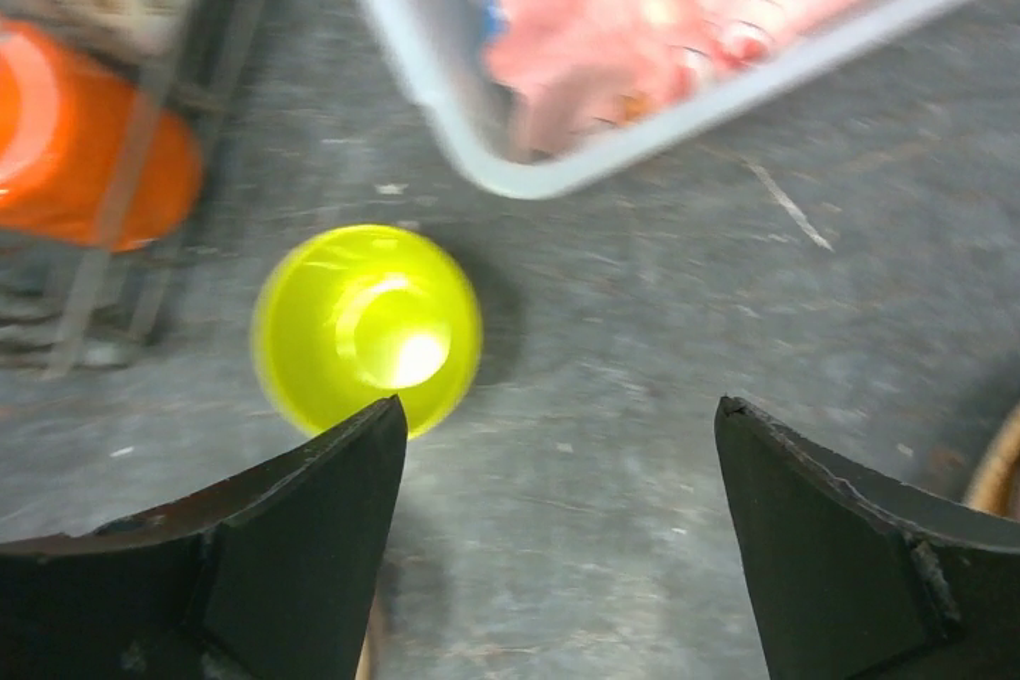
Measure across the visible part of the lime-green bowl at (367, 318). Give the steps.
Actual span ≈ 11.7 cm
Opposite edges: (252, 329), (480, 332)
Apparent span = √((480 − 252)² + (332 − 329)²) = 228 px
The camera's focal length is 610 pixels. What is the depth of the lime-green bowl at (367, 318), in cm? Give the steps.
Depth = focal length × actual span ÷ apparent span = 610 × 11.7 ÷ 228 = 31.3 cm
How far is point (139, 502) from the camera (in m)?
0.36
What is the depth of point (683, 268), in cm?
35.0
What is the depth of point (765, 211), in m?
0.35
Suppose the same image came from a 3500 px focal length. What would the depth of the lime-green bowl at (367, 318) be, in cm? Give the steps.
Depth = focal length × actual span ÷ apparent span = 3500 × 11.7 ÷ 228 = 179.6 cm
